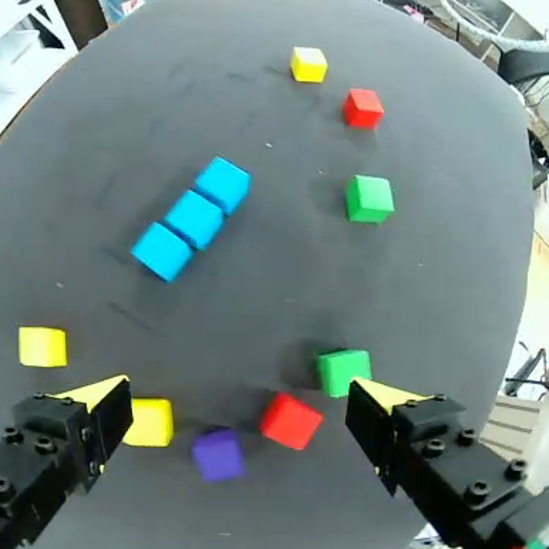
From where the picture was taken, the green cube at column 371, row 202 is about 22.2 cm away.
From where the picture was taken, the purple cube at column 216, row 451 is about 18.3 cm away.
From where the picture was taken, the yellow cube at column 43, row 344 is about 19.8 cm away.
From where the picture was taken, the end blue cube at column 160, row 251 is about 21.4 cm away.
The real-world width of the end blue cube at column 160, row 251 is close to 3.8 cm.
